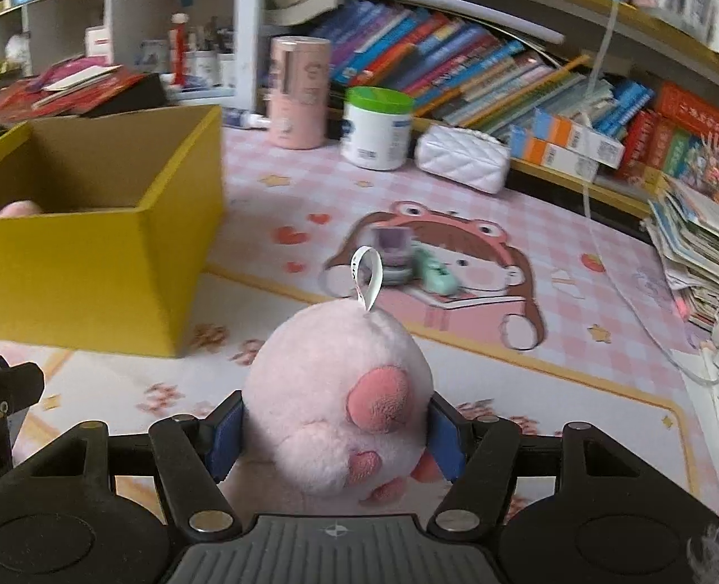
Input: Compute the depth of point (x=27, y=132) in camera coordinates. I need it in inches.
Output: 12.8 inches
Input: ok so point (x=66, y=487) and point (x=499, y=444), which one is further away from the camera in this shot
Output: point (x=499, y=444)
Input: Camera-to-point (x=326, y=372) range, in inches?
Output: 4.4 inches
Input: I want the one farther from the camera, point (x=592, y=96) or point (x=553, y=297).
Output: point (x=592, y=96)
Input: how far away is point (x=573, y=96) from the camera in this shot
I need it in inches.
Output: 21.6 inches
